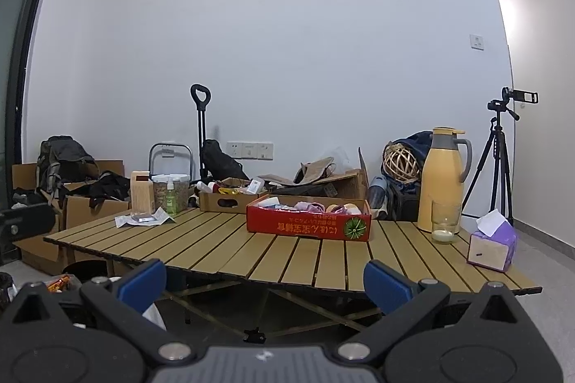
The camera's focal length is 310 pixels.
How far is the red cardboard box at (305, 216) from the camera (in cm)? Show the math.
Actual size ≈ 31.5 cm
Edges: (246, 212), (370, 221)
Size in the image = √((370 − 246)² + (221 − 212)²) = 124 px
Depth = focal length × actual size / size in the image = 310 × 31.5 / 124 = 78.8 cm
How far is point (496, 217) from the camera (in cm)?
55.6
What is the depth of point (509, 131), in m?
1.248
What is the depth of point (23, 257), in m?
1.508
